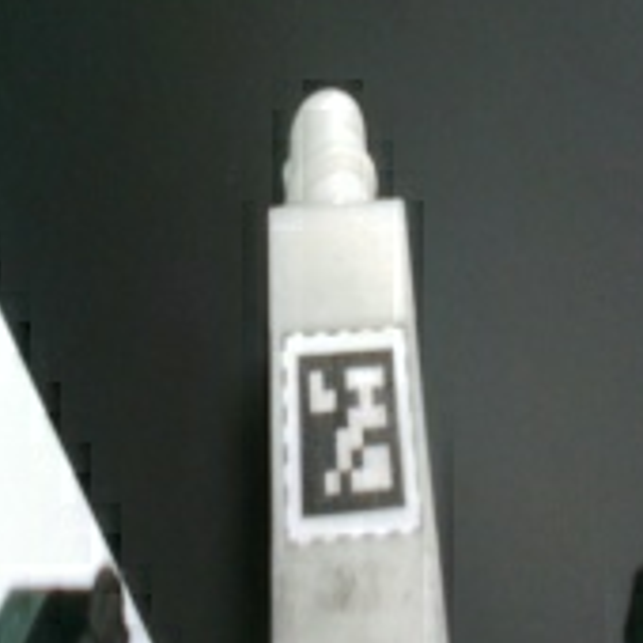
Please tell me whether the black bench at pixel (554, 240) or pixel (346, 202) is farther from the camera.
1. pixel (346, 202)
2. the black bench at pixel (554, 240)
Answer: 2. the black bench at pixel (554, 240)
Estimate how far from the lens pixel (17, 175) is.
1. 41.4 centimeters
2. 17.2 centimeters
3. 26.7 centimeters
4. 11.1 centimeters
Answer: 2. 17.2 centimeters
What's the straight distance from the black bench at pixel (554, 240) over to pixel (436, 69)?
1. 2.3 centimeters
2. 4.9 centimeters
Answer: 2. 4.9 centimeters
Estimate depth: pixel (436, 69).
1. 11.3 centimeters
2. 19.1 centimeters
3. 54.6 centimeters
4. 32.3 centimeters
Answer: 2. 19.1 centimeters
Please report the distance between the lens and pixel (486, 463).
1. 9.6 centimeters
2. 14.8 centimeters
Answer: 2. 14.8 centimeters
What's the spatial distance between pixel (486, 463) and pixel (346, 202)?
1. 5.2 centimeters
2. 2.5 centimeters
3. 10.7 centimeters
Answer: 1. 5.2 centimeters
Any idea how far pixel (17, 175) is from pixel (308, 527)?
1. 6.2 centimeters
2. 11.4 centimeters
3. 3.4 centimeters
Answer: 2. 11.4 centimeters
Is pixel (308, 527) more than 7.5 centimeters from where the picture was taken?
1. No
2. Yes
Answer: 2. Yes
